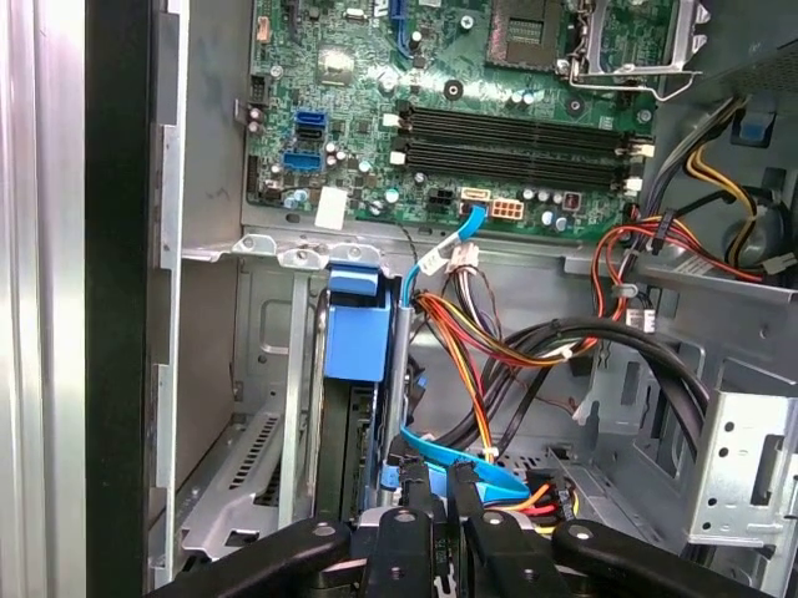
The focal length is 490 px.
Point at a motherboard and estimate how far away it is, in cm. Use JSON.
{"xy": [412, 112], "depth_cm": 29.4}
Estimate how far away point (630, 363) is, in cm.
28.6
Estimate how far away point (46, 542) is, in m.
0.169
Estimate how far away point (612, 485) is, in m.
0.313
